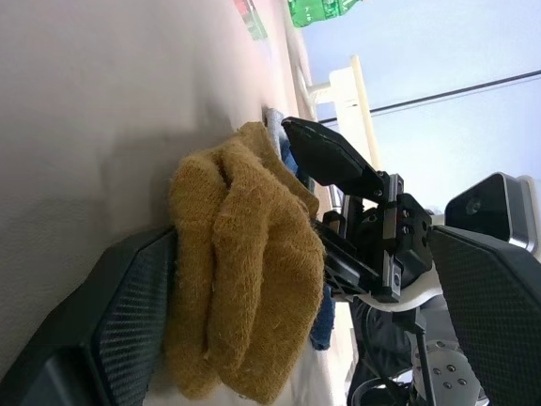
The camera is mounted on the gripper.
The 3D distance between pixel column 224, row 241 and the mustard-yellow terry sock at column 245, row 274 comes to one centimetre.
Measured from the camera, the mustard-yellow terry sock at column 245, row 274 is nine centimetres away.
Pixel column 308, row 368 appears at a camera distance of twenty-nine centimetres.
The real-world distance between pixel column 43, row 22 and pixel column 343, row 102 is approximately fifty-five centimetres.
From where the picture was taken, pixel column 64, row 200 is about eight centimetres away.
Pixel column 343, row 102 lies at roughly sixty centimetres from the camera.
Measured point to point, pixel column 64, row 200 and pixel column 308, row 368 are twenty-six centimetres apart.
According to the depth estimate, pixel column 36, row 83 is eight centimetres from the camera.
